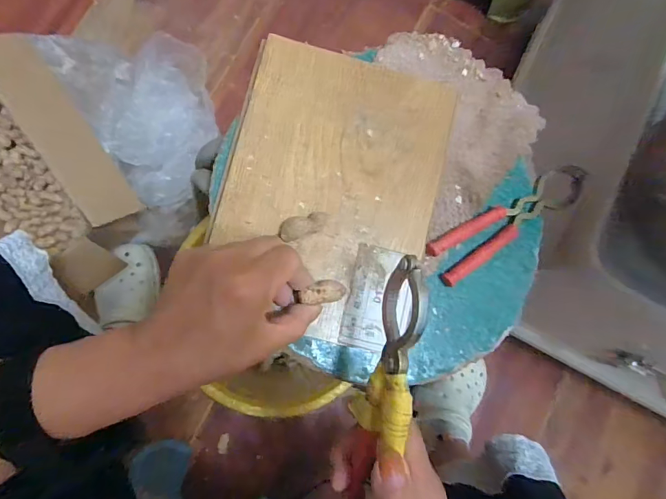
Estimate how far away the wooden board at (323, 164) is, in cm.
31.2
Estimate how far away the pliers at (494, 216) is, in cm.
32.8
